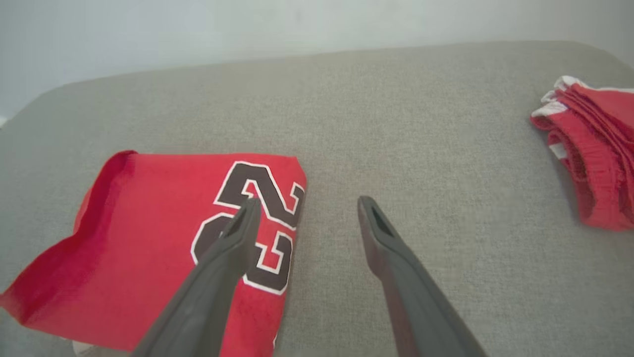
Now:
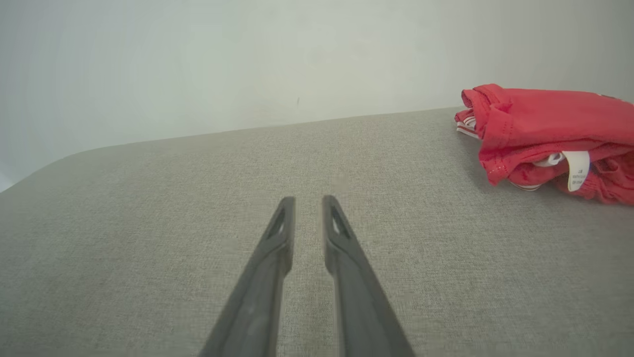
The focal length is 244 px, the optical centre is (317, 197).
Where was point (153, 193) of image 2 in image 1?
hidden
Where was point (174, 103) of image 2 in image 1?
[140, 17]
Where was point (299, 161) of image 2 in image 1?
[301, 137]
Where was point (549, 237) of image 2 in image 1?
[551, 269]
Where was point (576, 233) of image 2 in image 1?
[579, 266]
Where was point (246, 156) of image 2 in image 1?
[239, 121]
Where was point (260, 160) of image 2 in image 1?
[256, 131]
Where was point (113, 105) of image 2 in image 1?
[68, 22]
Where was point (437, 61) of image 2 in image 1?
out of view
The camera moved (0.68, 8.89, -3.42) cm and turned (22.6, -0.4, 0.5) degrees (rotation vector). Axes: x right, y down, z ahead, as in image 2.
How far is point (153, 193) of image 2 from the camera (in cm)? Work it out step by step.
Same point in image 1: hidden, so can't triangulate
Depth: about 29.8 cm
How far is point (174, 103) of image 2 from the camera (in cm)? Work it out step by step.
Same point in image 1: (140, 17)
Lens distortion: too large to triangulate
Depth: about 62.5 cm
